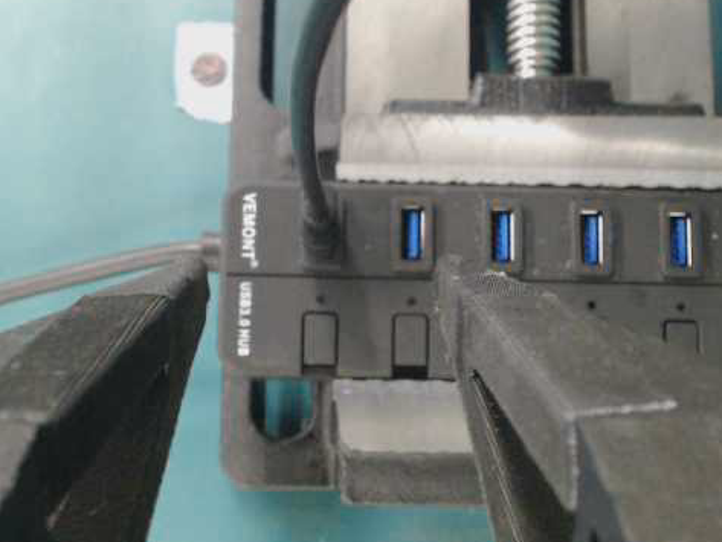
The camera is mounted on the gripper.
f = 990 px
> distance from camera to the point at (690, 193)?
Close to 9.2 in.
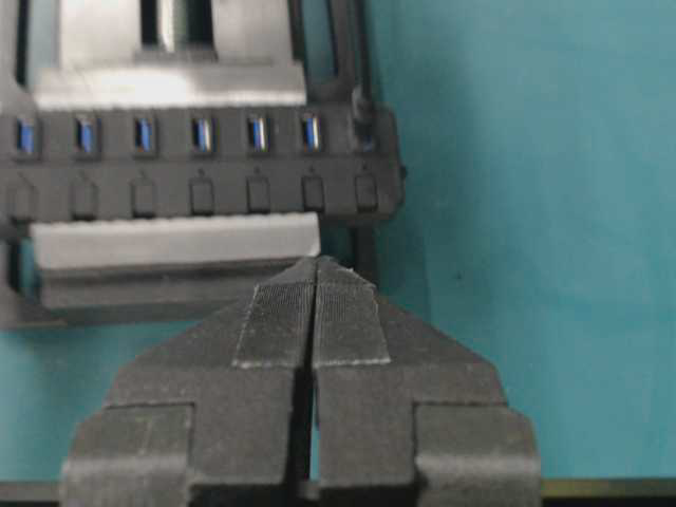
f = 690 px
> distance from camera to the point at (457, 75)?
Close to 13.4 in.
